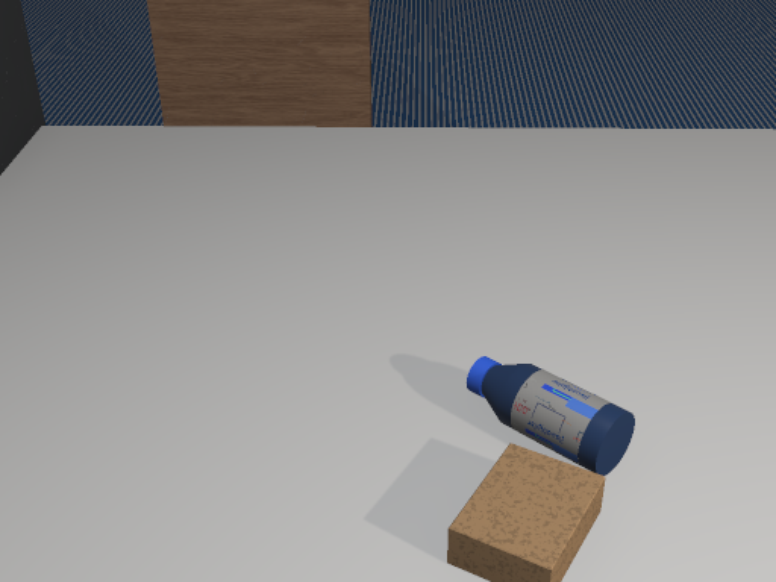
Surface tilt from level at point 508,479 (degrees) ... 0
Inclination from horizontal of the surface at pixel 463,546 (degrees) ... 90
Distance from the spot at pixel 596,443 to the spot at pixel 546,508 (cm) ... 7.2
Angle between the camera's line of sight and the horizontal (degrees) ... 32
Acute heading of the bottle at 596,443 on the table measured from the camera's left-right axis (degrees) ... 43
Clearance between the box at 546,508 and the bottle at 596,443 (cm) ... 1.9
